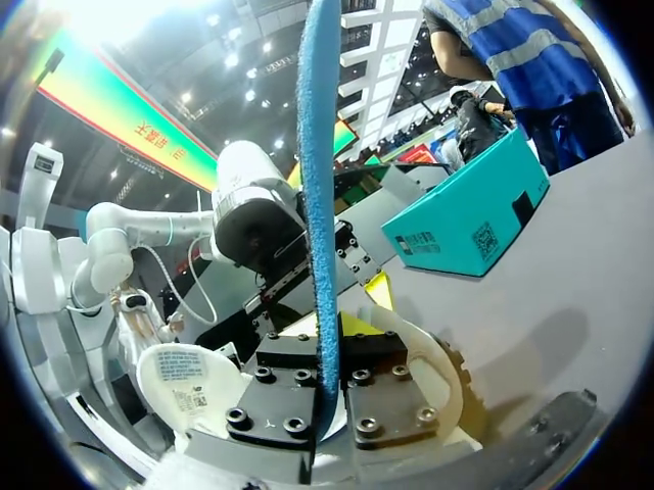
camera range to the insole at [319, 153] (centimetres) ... 5.9
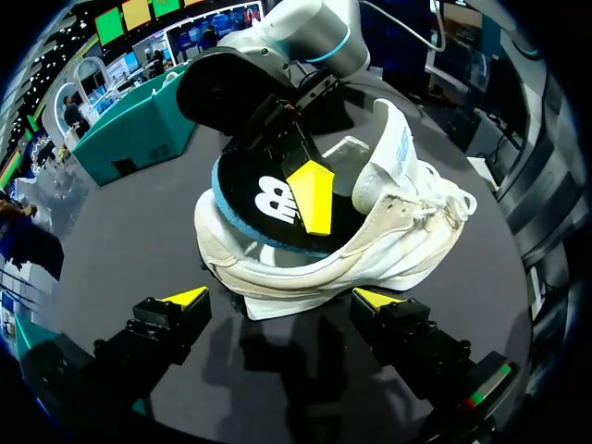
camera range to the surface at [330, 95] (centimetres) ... 42.6
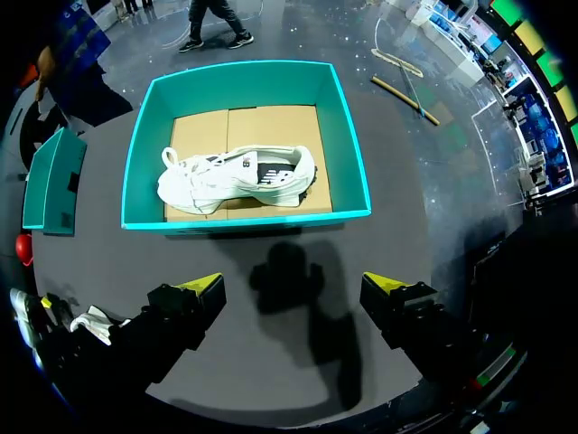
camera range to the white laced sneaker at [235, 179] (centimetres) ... 26.3
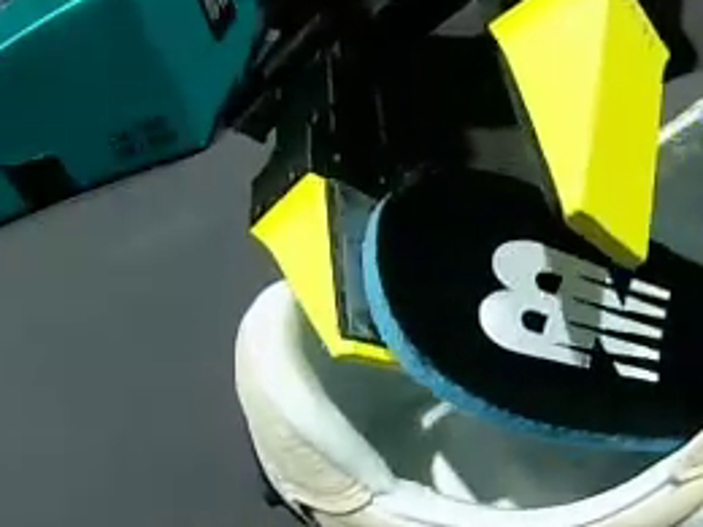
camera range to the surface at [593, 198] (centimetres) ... 6.7
